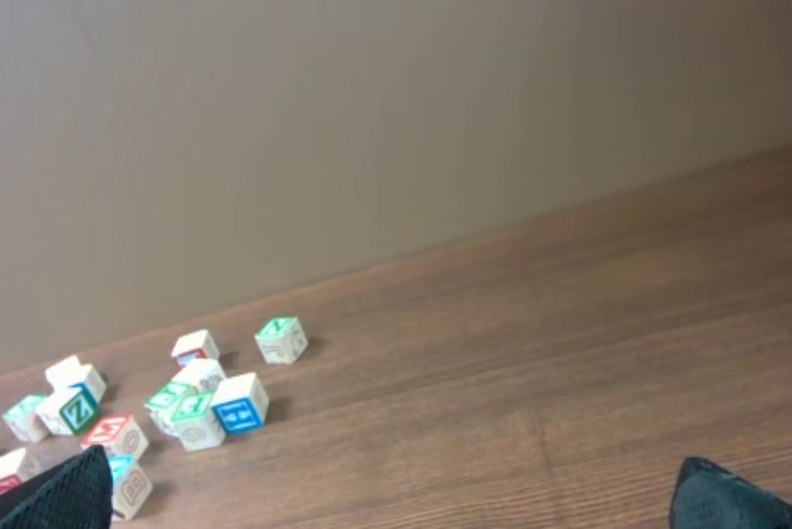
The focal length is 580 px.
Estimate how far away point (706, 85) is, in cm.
56.9
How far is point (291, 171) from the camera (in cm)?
59.1
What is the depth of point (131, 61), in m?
0.537
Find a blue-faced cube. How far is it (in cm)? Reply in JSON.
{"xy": [242, 404], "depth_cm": 42.9}
